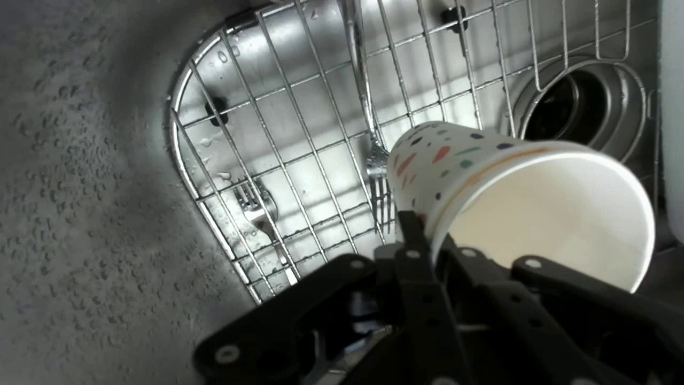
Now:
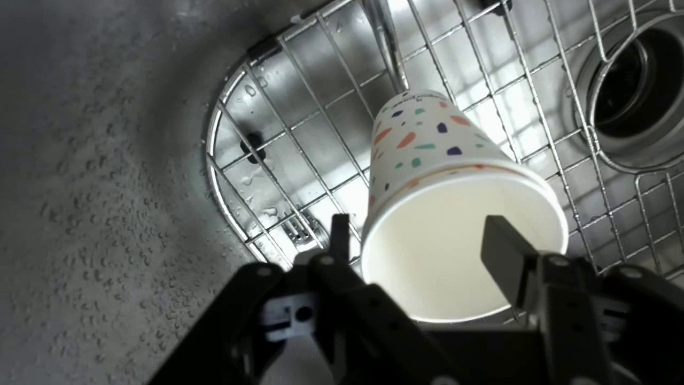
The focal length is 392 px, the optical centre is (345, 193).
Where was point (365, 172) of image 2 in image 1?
[320, 152]
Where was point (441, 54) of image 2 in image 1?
[401, 57]
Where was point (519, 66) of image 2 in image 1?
[467, 81]
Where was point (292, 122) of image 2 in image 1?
[257, 94]
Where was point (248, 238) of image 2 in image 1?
[199, 197]
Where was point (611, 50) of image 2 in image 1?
[546, 83]
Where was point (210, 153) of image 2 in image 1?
[175, 108]
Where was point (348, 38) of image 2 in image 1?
[320, 26]
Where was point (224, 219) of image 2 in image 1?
[179, 174]
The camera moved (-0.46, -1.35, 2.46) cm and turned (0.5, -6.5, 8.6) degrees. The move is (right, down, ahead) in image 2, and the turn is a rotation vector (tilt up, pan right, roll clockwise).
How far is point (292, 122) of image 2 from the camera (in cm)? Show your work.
Same point in image 1: (257, 94)
Lens distortion: small
Without the rotation = (257, 94) rotated by (-0.5, 6.5, -8.6) degrees = (290, 110)
Shift in y = 110 - 122 = -12 px
Pixels from centre = 110 - 193 = -83 px
Depth = (focal length * move down - pixels from centre * move ahead) / shift = (392 * (-1.35) - (-83) * 2.46) / (-12) = (-529.2 - (-204.18)) / (-12) = -325.02 / (-12) = 27.1 cm
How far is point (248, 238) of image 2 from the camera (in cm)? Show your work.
Same point in image 1: (199, 197)
Lens distortion: small
Without the rotation = (199, 197) rotated by (-0.5, 6.5, -8.6) degrees = (250, 218)
Shift in y = 218 - 238 = -20 px
Pixels from centre = 218 - 193 = 25 px
Depth = (focal length * move down - pixels from centre * move ahead) / shift = (392 * (-1.35) - 25 * 2.46) / (-20) = (-529.2 - 61.5) / (-20) = -590.7 / (-20) = 29.5 cm
